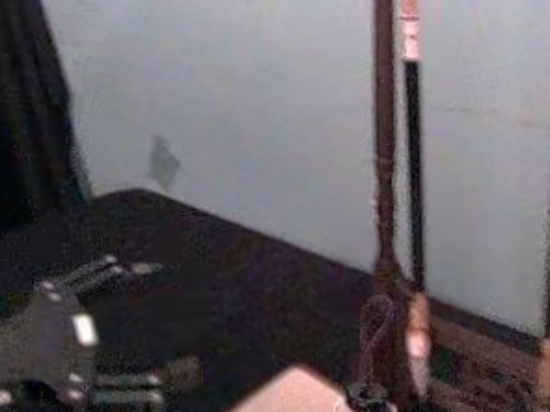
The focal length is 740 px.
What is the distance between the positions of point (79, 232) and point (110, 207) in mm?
67

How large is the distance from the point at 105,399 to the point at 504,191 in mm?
334

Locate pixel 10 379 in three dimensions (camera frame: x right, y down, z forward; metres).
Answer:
(-0.144, 0.095, 0.410)

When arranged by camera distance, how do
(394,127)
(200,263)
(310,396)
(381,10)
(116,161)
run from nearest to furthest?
(381,10)
(394,127)
(310,396)
(200,263)
(116,161)

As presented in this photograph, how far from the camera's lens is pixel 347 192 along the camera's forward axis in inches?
27.47

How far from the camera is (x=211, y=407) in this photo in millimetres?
566

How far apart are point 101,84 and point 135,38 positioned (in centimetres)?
11.7

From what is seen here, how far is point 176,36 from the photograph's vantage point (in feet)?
2.62

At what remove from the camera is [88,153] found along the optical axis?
3.447 feet

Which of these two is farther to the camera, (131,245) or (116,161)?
(116,161)

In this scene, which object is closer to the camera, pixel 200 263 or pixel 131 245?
pixel 200 263

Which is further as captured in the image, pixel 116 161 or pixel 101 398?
pixel 116 161

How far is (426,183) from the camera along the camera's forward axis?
620mm

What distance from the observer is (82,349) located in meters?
0.42

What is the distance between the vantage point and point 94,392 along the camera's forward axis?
0.41 metres

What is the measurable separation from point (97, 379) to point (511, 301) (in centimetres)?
34.9

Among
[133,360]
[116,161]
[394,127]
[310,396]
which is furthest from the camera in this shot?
[116,161]

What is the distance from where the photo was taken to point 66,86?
1.02 m

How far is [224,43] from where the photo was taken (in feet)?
2.44

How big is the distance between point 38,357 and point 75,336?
2.3cm

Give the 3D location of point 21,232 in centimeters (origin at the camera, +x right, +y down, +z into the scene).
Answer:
(-30.4, 3.2, 90.5)

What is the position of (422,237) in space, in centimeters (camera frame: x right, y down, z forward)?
(8.3, 1.8, 40.8)

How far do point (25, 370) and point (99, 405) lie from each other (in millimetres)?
45
